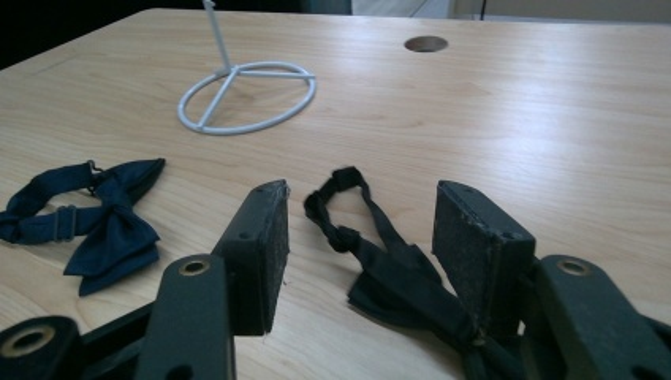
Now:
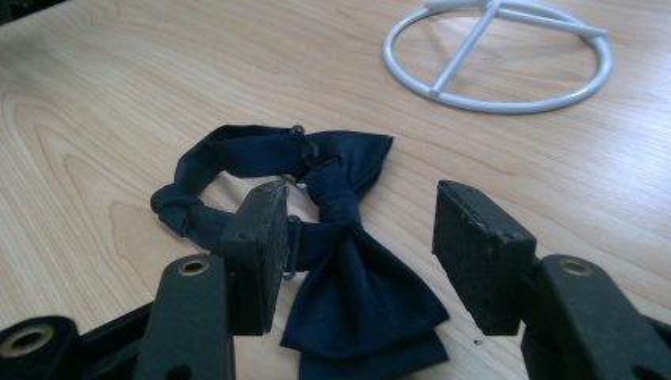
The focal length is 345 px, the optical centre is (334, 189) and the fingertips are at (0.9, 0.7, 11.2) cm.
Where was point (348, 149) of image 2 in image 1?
[133, 171]
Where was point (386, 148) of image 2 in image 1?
[159, 166]
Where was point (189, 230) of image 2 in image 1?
[18, 238]
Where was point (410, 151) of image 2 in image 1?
[179, 165]
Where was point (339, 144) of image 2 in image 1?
[128, 169]
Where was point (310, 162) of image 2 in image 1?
[100, 181]
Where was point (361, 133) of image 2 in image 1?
[146, 160]
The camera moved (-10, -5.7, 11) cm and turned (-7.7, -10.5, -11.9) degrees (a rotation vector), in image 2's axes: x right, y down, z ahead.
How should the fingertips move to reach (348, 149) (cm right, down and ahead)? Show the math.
Same point in image 1: (133, 171)
Lens distortion: small
With the camera's turn undone = (133, 171) rotated by (7.7, 10.5, 11.9) degrees = (218, 95)
Shift in x = 218 - 348 = -130 px
Pixels from centre = 218 - 334 = -116 px
Depth = (focal length × move right - pixels from centre × move ahead) / shift = (345 × (-10) - (-116) × 11) / (-130) = (-3450 - (-1276)) / (-130) = -2174 / (-130) = 16.7 cm
Right of the camera = (x - centre x) × depth / focal length = (348 - 334) × 16.7 / 345 = 0.7 cm
Down from the camera = (y - centre y) × depth / focal length = (149 - 189) × 16.7 / 345 = -1.9 cm
Offset = (right, down, depth) - fingertips = (0.7, -1.9, 16.7) - (0.9, 0.7, 11.2) = (-0.2, -2.6, 5.5) cm
Between the fingers? no
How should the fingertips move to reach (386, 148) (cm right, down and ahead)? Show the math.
Same point in image 1: (159, 166)
Lens distortion: small
With the camera's turn undone = (159, 166) rotated by (7.7, 10.5, 11.9) degrees = (242, 94)
Shift in x = 242 - 386 = -144 px
Pixels from centre = 242 - 334 = -92 px
Depth = (focal length × move right - pixels from centre × move ahead) / shift = (345 × (-10) - (-92) × 11) / (-144) = (-3450 - (-1012)) / (-144) = -2438 / (-144) = 16.9 cm
Right of the camera = (x - centre x) × depth / focal length = (386 - 334) × 16.9 / 345 = 2.5 cm
Down from the camera = (y - centre y) × depth / focal length = (148 - 189) × 16.9 / 345 = -2.0 cm
Offset = (right, down, depth) - fingertips = (2.5, -2.0, 16.9) - (0.9, 0.7, 11.2) = (1.6, -2.7, 5.7) cm
Between the fingers? no
